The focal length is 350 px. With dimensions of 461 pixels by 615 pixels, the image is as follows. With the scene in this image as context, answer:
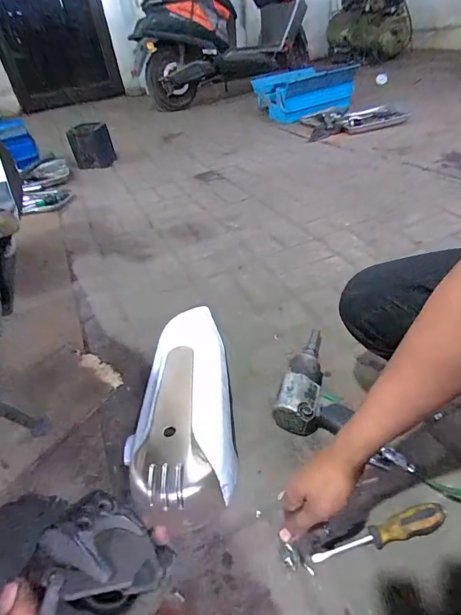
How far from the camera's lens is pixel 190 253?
3.732 feet

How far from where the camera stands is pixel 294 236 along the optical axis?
1.164 m

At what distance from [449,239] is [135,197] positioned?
44.25 inches

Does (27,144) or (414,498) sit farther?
(27,144)

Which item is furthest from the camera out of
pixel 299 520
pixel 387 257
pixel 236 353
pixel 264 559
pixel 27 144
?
pixel 27 144

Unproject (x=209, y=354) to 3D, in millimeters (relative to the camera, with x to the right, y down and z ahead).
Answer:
(-46, 103, 783)

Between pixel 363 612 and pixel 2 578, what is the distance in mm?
498

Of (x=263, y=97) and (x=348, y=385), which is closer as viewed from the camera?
(x=348, y=385)

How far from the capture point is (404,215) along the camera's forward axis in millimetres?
1148

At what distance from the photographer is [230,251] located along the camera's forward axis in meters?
1.116

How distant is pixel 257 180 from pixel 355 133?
761 millimetres

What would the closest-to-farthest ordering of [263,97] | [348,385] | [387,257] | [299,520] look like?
1. [299,520]
2. [348,385]
3. [387,257]
4. [263,97]

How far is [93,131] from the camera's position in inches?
70.16

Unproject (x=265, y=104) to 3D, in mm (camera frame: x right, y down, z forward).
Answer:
(222, -1280, 2237)

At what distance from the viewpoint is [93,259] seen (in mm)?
1157

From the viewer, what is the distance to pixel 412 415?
37.8 centimetres

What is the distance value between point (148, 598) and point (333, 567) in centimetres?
38.6

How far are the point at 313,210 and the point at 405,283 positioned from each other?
2.813 feet

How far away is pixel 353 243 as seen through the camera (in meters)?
1.086

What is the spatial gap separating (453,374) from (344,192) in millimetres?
1128

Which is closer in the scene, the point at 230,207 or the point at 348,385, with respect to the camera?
the point at 348,385

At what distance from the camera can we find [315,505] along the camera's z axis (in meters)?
0.414

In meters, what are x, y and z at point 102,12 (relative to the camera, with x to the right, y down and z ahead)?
(-0.700, -1.611, 1.941)
